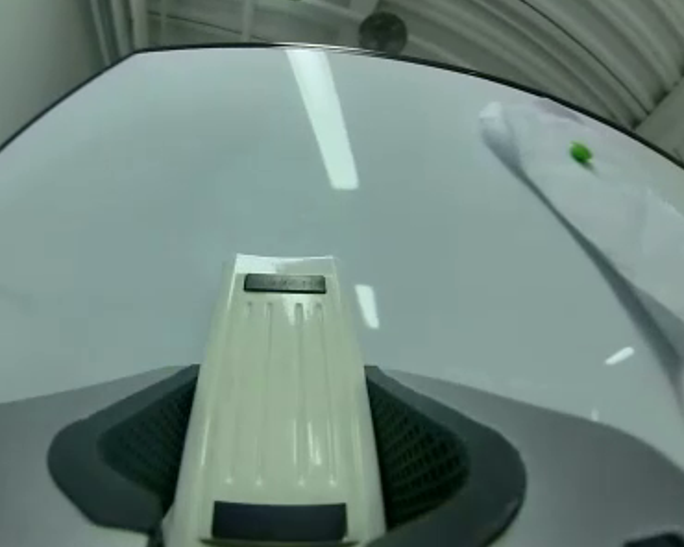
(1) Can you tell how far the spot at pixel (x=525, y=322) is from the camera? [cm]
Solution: About 14.3cm
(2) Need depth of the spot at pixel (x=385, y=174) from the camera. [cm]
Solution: About 19.0cm
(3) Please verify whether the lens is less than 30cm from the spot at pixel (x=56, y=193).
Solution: Yes
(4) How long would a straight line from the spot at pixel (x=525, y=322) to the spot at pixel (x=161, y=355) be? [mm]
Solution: About 184mm
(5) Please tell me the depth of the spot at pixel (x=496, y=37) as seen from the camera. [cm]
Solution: About 103.6cm
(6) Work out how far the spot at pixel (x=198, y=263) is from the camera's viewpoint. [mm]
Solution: About 141mm
